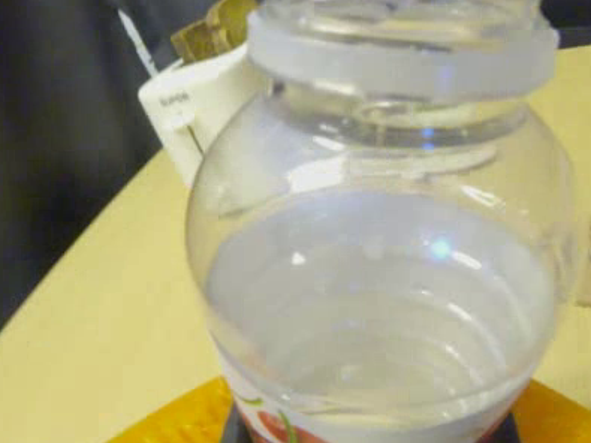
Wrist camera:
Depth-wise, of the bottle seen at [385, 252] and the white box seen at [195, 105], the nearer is the bottle.
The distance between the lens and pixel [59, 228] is seventy centimetres.
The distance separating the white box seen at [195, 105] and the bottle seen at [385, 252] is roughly thirty-five centimetres.
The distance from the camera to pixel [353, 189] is seven centimetres.
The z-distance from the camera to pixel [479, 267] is seven centimetres.
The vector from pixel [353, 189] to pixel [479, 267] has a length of two centimetres.
